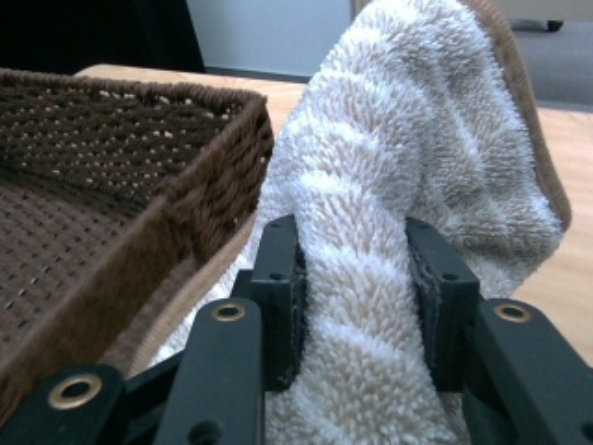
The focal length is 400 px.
what is distance of the towel at column 401, row 177 to the camera
A rough figure will do. Don't use digits.
ten centimetres
depth of the spot at pixel column 449, row 384
A rough figure will do. Don't use digits.
eight centimetres
Between the spot at pixel column 527, row 49 and the towel at column 401, row 177, what's the distance? A rough figure will do. Don't use digits.
one hundred ninety-seven centimetres
Which sits in front relative to the camera, the spot at pixel column 321, row 280 or the spot at pixel column 67, row 152?
the spot at pixel column 321, row 280
camera to the spot at pixel column 527, row 49 distance pls
A rough figure will do. Don't use digits.
one hundred sixty-six centimetres
Estimate the camera's range to the spot at pixel column 517, row 212. A rough figure will do. Don't use digits.
eleven centimetres
